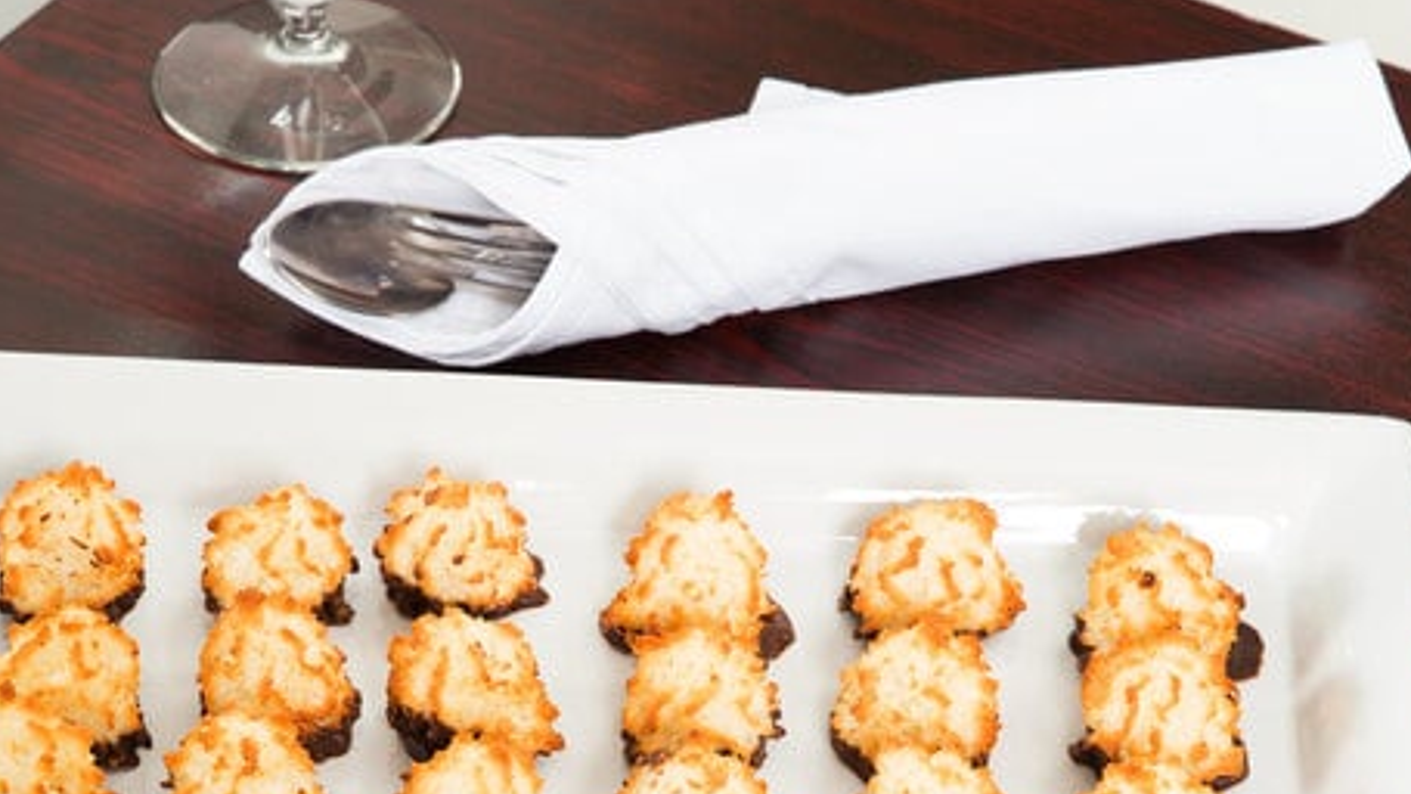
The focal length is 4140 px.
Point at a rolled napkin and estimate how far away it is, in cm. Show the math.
Location: (885, 193)
Endpoints: (243, 268), (1397, 119)
Size in pixels = sqrt((1397 - 243)^2 + (268 - 119)^2) = 1164 px
Physical size: about 29.3 cm
Distance = focal length * physical size / size in pixels = 4140 * 29.3 / 1164 = 104.2 cm
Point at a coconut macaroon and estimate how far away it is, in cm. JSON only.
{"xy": [20, 786], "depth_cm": 88.6}
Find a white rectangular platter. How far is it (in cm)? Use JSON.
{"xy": [584, 500], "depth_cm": 98.7}
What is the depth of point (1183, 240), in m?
1.073
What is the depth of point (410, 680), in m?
0.923
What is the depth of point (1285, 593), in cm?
98.8
